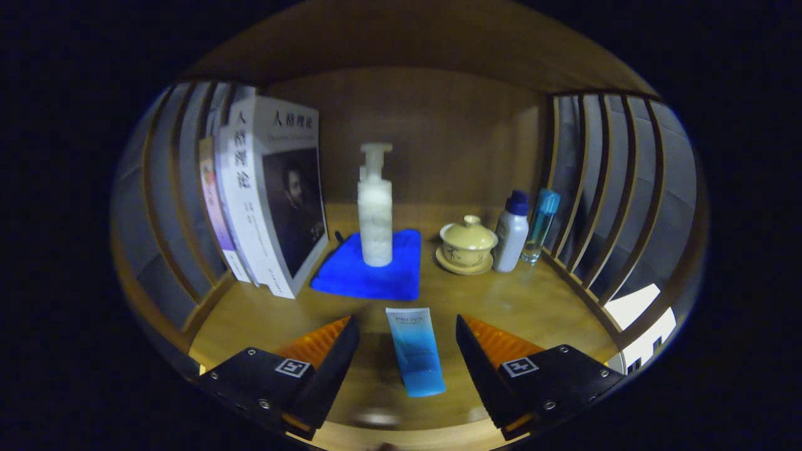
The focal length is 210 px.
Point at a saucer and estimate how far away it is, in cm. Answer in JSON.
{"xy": [463, 270], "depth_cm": 26.5}
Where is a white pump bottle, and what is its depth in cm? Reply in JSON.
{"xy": [374, 213], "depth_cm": 23.1}
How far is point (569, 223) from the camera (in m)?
0.252
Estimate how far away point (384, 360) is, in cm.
15.7
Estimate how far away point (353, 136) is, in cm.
27.6
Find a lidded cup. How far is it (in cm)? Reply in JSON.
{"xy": [467, 241], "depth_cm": 25.0}
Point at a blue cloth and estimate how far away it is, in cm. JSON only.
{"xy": [376, 275], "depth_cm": 24.4}
